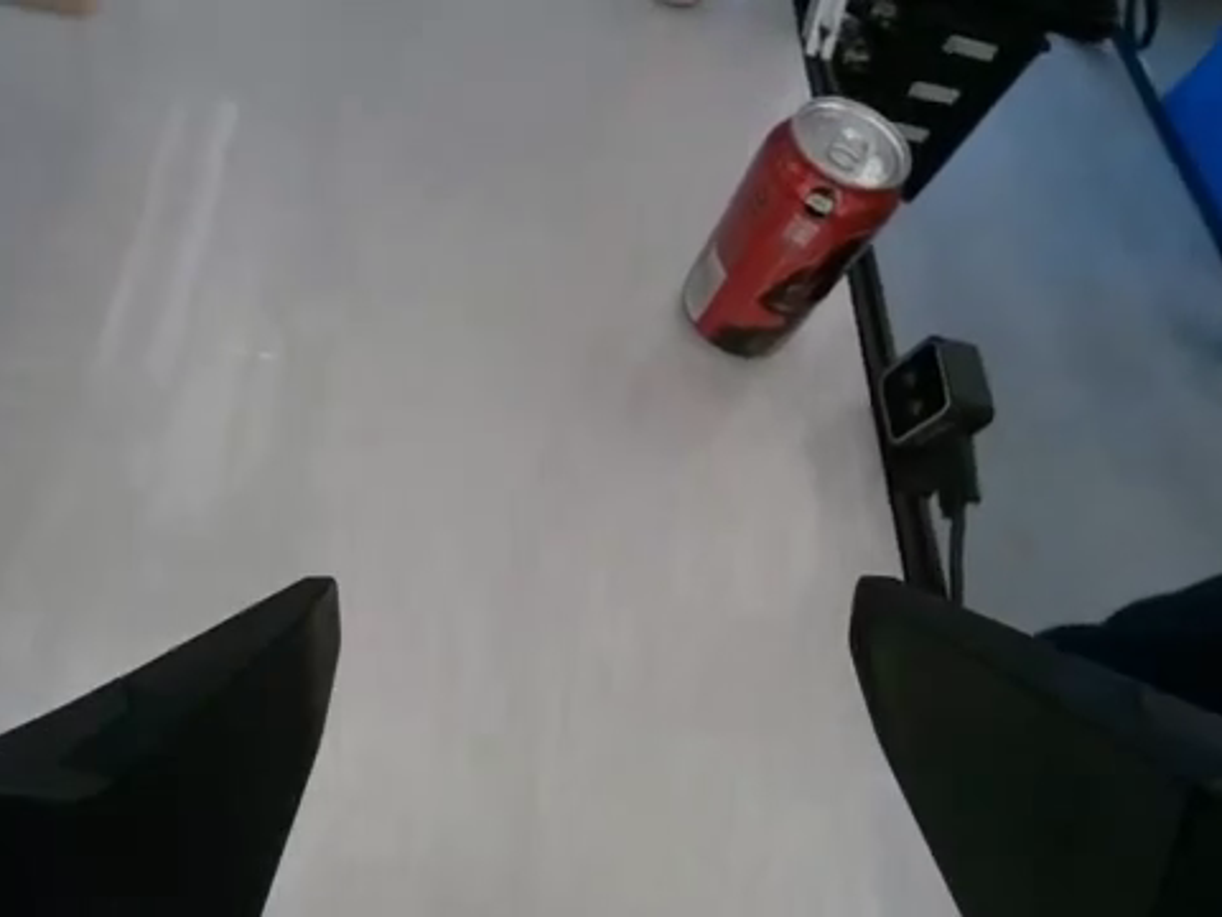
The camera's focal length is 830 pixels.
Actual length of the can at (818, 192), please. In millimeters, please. Looks like 126 millimeters.
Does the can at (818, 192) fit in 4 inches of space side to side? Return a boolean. true
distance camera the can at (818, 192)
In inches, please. 13.6 inches or so.
